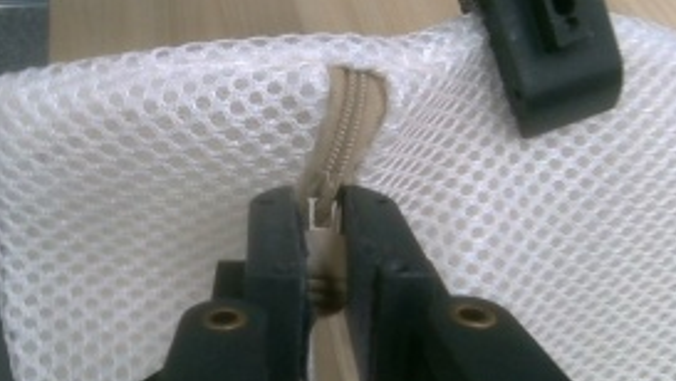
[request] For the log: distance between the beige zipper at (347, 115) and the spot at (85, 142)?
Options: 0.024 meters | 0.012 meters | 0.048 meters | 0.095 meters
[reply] 0.048 meters
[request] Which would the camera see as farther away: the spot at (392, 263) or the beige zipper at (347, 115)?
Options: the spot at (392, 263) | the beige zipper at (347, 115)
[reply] the beige zipper at (347, 115)
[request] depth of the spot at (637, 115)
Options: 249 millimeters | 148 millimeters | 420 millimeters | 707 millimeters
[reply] 148 millimeters
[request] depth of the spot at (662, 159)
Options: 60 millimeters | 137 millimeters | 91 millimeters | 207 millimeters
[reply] 137 millimeters
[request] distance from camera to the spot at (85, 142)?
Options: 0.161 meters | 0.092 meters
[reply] 0.092 meters
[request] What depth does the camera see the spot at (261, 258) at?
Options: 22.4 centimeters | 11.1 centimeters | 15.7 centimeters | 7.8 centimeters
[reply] 7.8 centimeters
